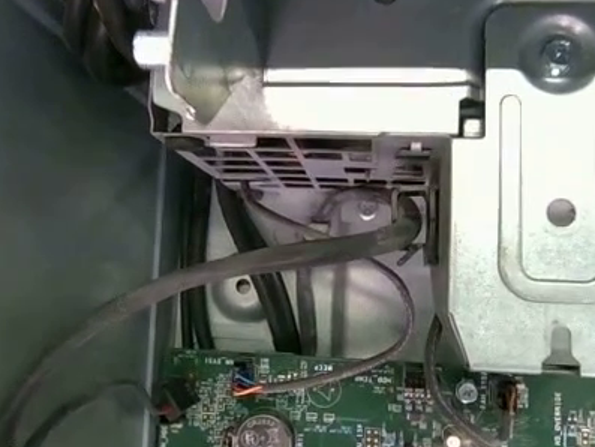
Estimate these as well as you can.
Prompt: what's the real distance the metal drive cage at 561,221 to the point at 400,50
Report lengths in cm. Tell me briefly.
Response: From the metal drive cage at 561,221 to the point at 400,50 it is 5.2 centimeters.

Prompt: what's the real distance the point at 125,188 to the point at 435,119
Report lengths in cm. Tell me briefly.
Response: From the point at 125,188 to the point at 435,119 it is 11.3 centimeters.

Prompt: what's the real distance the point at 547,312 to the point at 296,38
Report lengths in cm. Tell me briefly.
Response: From the point at 547,312 to the point at 296,38 it is 8.3 centimeters.

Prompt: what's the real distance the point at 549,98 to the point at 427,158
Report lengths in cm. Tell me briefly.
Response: From the point at 549,98 to the point at 427,158 it is 3.3 centimeters.

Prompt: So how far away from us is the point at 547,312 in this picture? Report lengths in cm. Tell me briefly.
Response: The distance between the lens and the point at 547,312 is 12.8 centimeters.

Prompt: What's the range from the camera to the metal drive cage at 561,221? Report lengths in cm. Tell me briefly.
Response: The metal drive cage at 561,221 is at a depth of 12.9 centimeters.

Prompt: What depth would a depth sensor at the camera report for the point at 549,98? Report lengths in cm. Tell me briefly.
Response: In this image, the depth of the point at 549,98 is roughly 13.0 centimeters.

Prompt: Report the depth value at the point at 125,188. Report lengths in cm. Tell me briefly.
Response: The depth of the point at 125,188 is 20.2 centimeters.

